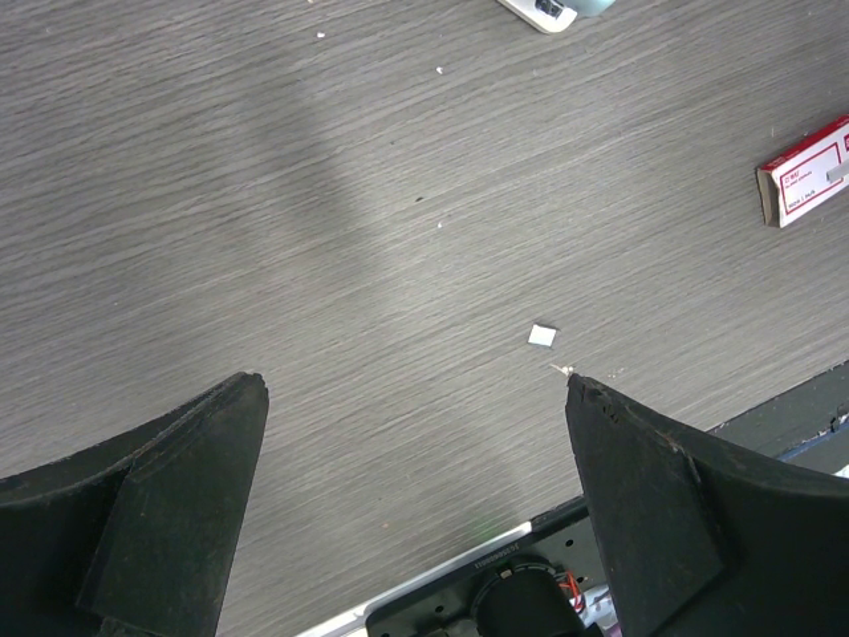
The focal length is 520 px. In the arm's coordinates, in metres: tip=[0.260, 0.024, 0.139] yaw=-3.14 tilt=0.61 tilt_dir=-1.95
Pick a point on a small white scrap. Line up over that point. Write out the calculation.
Small white scrap: pixel (540, 335)
Where the gripper would land: (352, 282)
Gap right in the picture ≈ 0.110 m
Gap up in the picture ≈ -0.039 m
Picture right, in the arm's axes = (cos(yaw), sin(yaw)) = (cos(-3.14), sin(-3.14)) = (-1.000, -0.002)
Picture up, in the arm's axes = (-sin(yaw), cos(yaw)) = (0.002, -1.000)
Move = gap right × picture right + gap up × picture up = 0.110 × (-1.000, -0.002) + (-0.039) × (0.002, -1.000) = (-0.110, 0.039) m
Goal = tip + move = (0.260, 0.024) + (-0.110, 0.039) = (0.150, 0.063) m
Length of the move = √((-0.110)² + 0.039²) = 0.117 m
Lined up before the move (within 0.02 m)? 0.117 ≥ 0.02, so no
